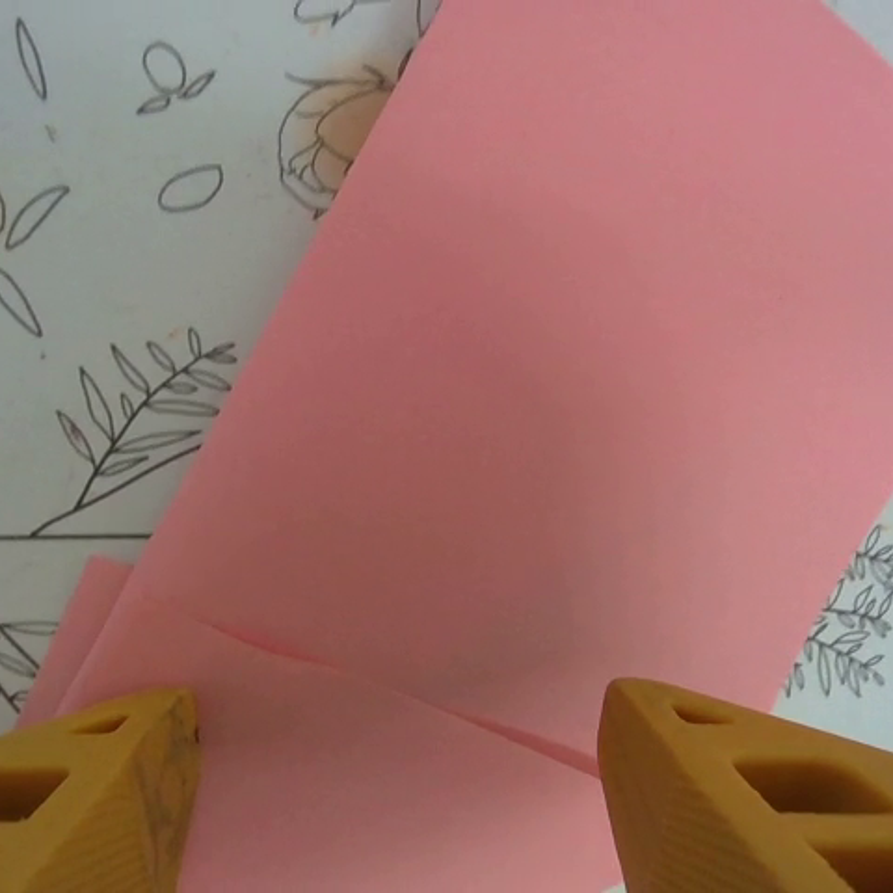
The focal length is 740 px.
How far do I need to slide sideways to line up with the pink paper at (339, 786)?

left: 0.8 centimetres

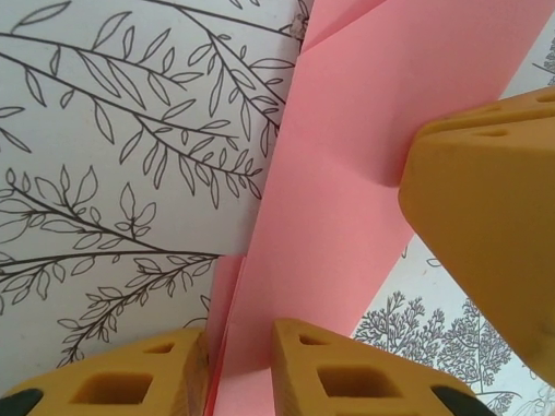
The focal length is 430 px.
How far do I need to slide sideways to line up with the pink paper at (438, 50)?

right: 4.5 centimetres

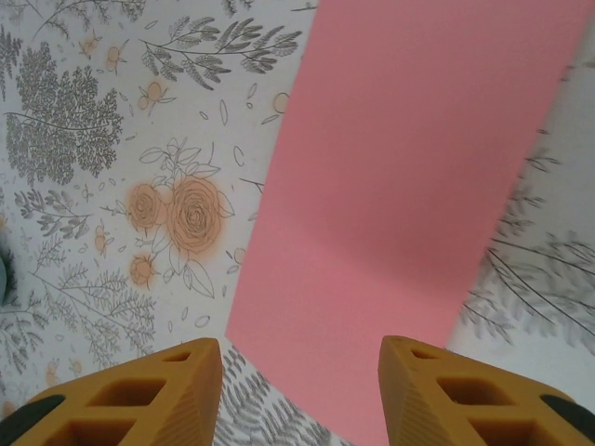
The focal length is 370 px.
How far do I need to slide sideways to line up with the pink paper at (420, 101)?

right: 4.5 centimetres

